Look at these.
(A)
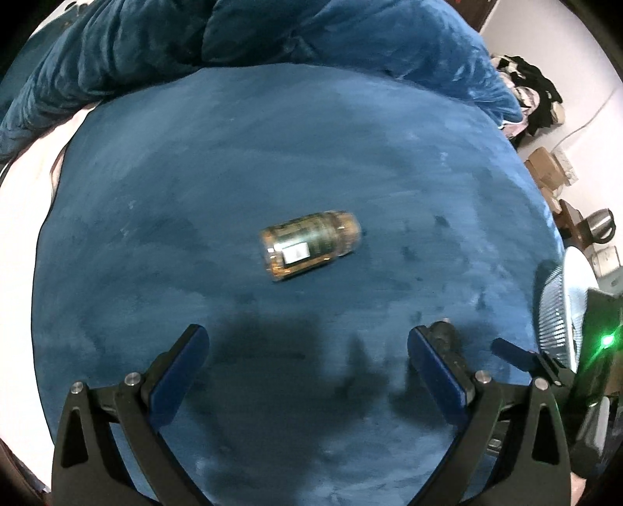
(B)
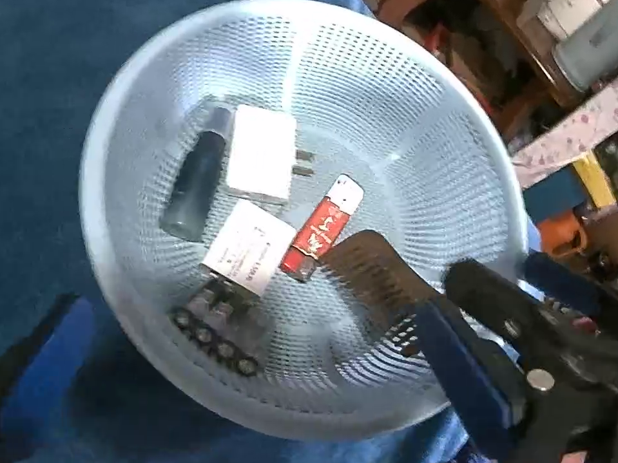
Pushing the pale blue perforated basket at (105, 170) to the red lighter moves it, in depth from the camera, farther
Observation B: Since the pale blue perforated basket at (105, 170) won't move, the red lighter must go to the left in the image to meet it.
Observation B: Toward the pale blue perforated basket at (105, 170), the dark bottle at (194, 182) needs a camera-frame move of 0.03 m to the left, 0.00 m up and 0.06 m back.
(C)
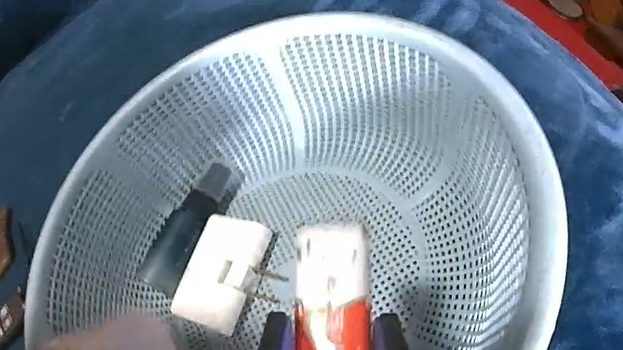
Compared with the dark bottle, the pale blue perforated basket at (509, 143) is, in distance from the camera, closer.
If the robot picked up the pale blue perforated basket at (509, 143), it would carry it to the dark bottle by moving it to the left in the frame.
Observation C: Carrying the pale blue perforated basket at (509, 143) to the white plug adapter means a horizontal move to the left in the frame.
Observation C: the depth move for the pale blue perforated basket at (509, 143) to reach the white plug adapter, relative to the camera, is farther
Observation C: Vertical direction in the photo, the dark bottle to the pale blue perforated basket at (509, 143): up.
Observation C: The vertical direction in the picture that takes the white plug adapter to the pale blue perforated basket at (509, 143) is up.
